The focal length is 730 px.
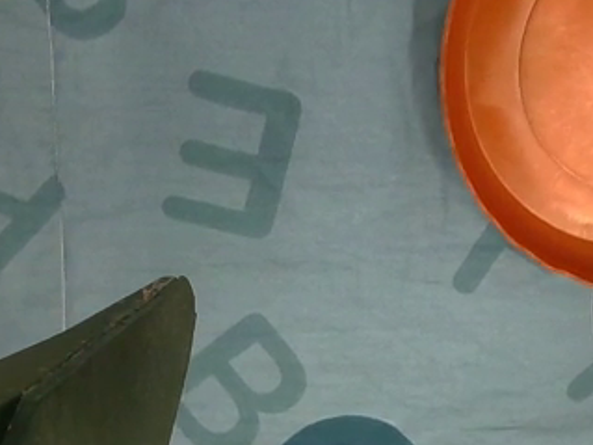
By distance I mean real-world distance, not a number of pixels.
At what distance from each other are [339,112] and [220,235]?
66 mm

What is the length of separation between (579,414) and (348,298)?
115mm

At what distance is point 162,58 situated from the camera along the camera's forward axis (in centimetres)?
27.1

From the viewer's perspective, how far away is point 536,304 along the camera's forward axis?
292mm

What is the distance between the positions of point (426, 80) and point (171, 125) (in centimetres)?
9.7

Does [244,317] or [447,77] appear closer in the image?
[447,77]

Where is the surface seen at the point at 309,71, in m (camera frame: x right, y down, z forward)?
(0.005, -0.056, 0.270)

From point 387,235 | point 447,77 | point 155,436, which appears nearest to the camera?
point 155,436

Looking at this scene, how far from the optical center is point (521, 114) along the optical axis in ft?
0.887

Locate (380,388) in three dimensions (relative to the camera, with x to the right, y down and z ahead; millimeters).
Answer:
(35, 69, 303)

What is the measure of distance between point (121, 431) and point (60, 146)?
0.185 m

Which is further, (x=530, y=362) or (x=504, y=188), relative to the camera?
(x=530, y=362)

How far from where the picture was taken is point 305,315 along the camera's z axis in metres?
0.295

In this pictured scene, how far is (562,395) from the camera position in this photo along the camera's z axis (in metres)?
0.302

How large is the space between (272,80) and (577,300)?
152mm

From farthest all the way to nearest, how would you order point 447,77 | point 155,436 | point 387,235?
1. point 387,235
2. point 447,77
3. point 155,436

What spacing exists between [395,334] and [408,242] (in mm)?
39

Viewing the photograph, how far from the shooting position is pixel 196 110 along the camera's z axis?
0.901ft

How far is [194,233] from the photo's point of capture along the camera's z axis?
287 mm

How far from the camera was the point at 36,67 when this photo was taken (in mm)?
273

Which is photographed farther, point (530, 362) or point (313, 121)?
point (530, 362)

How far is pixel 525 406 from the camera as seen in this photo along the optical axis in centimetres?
30.4

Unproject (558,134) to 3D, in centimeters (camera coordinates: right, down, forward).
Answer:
(10.2, -3.4, 27.2)
